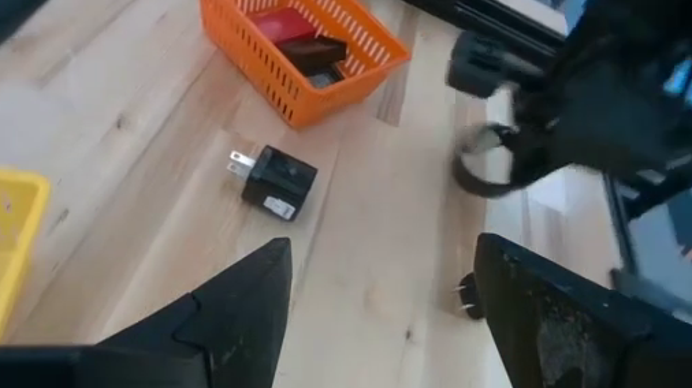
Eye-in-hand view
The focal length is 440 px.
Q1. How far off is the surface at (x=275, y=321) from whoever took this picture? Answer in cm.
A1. Roughly 8.9 centimeters from the viewpoint.

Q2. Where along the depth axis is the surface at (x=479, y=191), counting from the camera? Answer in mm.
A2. 377 millimeters, roughly.

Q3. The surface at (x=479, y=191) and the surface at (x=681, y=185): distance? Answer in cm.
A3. The distance is about 44.0 centimeters.

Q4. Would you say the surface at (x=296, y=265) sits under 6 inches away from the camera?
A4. No

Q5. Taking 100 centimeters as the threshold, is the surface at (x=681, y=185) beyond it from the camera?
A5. No

